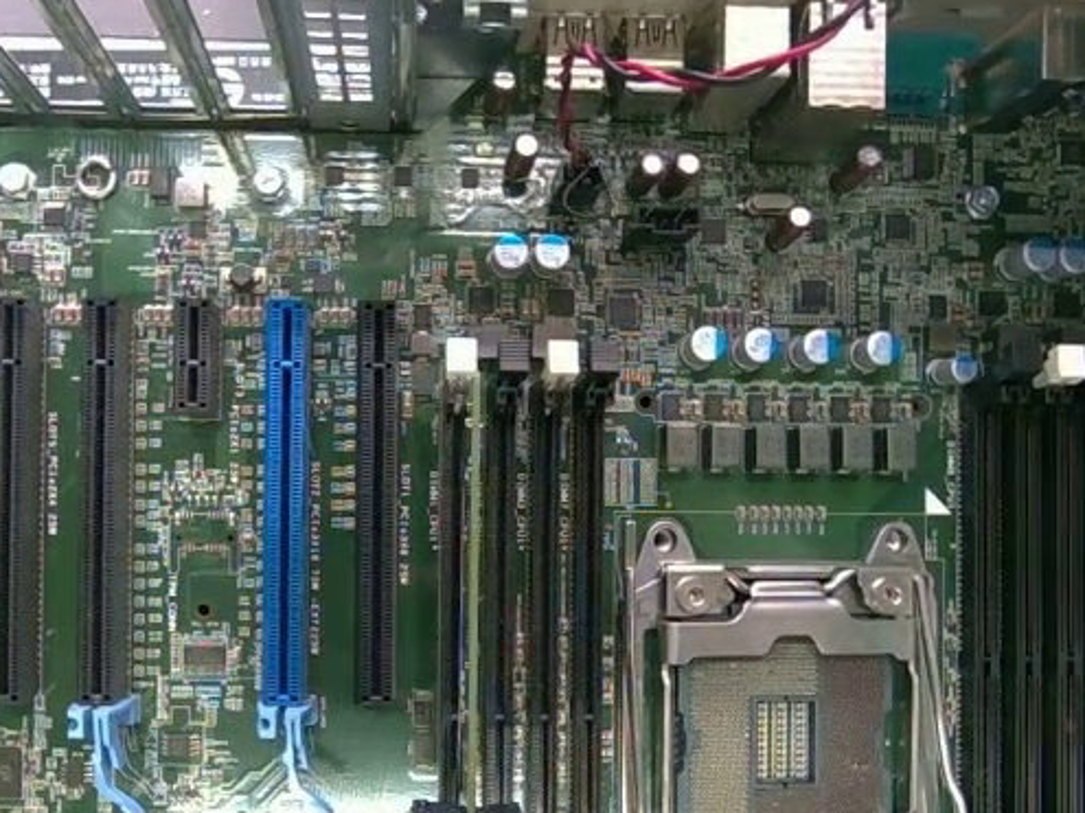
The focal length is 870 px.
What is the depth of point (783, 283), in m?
0.205
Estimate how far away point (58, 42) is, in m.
0.167
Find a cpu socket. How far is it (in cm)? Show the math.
Location: (792, 796)
Edge pixels: (616, 735), (947, 741)
Size in the image = √((947 − 616)² + (741 − 735)²) = 331 px
Actual size ≈ 7.9 cm
Depth = focal length × actual size ÷ size in the image = 870 × 7.9 ÷ 331 = 20.8 cm
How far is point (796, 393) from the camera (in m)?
0.205
